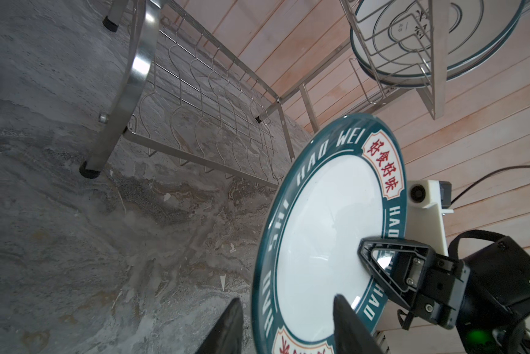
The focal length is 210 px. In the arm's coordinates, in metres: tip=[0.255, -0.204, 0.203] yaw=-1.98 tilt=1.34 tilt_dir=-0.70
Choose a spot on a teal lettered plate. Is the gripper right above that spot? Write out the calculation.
Teal lettered plate: pixel (340, 201)
Going straight down, the gripper lands at: (253, 317)
Error right in the picture: about 0.055 m
Error up in the picture: about 0.085 m
Picture right, in the arm's axes = (cos(yaw), sin(yaw)) = (cos(-1.98), sin(-1.98)) = (-0.398, -0.917)
Picture up, in the arm's axes = (-sin(yaw), cos(yaw)) = (0.917, -0.398)
Move = error right * picture right + error up * picture up = 0.055 * (-0.398, -0.917) + 0.085 * (0.917, -0.398) = (0.056, -0.084) m
Goal = tip + move = (0.255, -0.204) + (0.056, -0.084) = (0.311, -0.288) m
Length of the move = sqrt(0.056^2 + (-0.084)^2) = 0.101 m
Lined up (within 0.02 m)? 0.101 >= 0.02, so no
